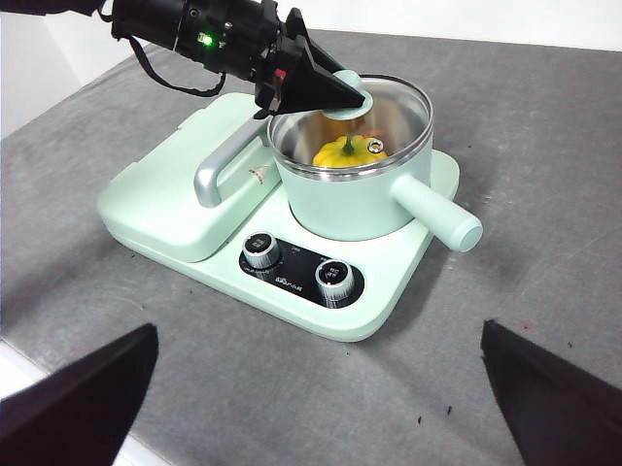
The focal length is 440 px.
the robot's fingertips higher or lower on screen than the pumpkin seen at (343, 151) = lower
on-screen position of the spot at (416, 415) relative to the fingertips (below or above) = below
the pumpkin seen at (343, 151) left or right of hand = right
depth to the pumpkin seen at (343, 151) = 43.7 cm
